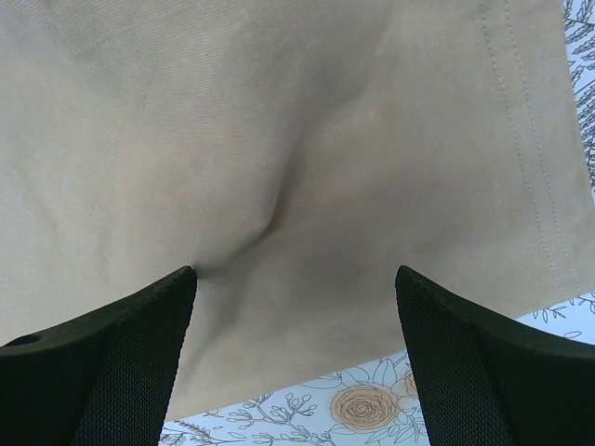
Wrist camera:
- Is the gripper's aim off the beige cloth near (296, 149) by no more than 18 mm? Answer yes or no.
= No.
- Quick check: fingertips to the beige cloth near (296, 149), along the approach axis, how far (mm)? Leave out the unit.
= 36
